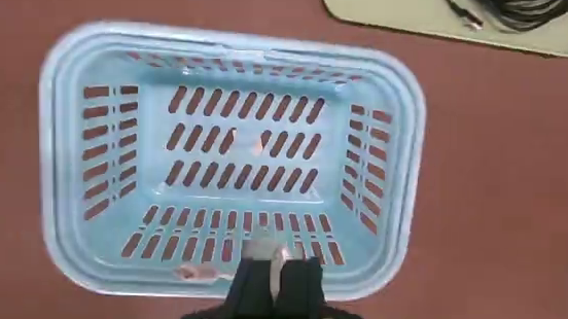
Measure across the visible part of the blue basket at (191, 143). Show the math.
Physical size ≈ 32.3 cm
Edges: (41, 155), (418, 170)
Size in the image = √((418 - 41)² + (170 - 155)²) = 377 px
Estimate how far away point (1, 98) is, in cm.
47.1
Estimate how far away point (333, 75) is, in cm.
40.6
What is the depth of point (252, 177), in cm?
52.9
